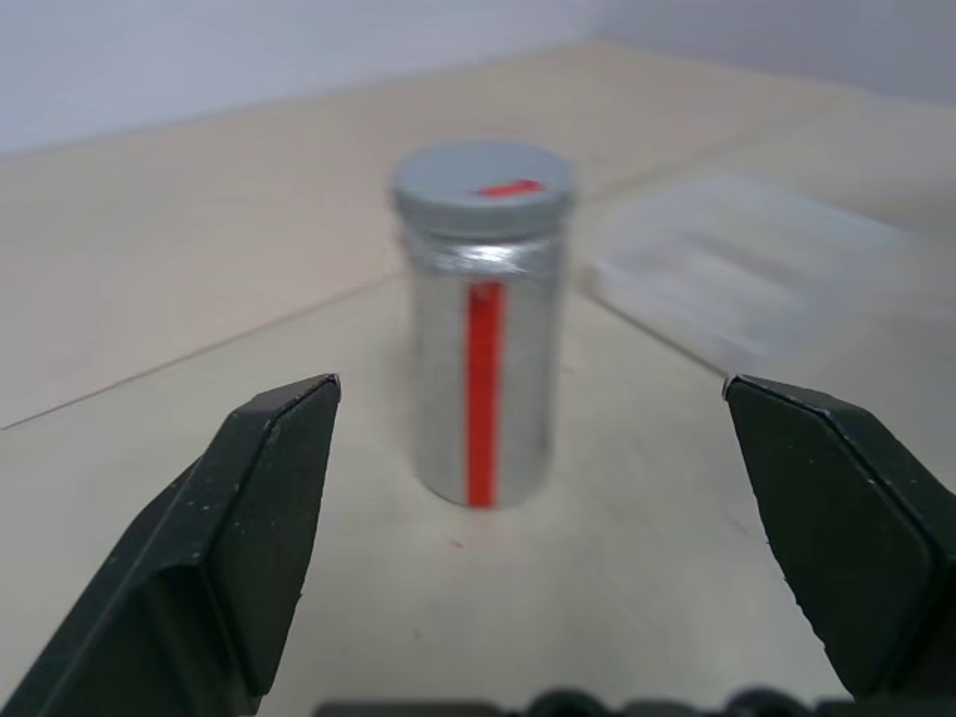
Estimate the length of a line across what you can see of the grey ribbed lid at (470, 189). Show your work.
Actual size: about 4.5 cm
Edges: (392, 189), (572, 189)
Apparent size = 572 - 392 = 180 px
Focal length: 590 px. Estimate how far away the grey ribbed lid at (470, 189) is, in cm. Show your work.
Depth = focal length * actual size / apparent size = 590 * 4.5 / 180 = 14.8 cm
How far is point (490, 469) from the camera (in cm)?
18.5
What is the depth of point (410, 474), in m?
0.209
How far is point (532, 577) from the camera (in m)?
0.175
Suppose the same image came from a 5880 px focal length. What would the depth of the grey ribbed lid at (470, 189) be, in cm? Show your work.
Depth = focal length * actual size / apparent size = 5880 * 4.5 / 180 = 147.0 cm
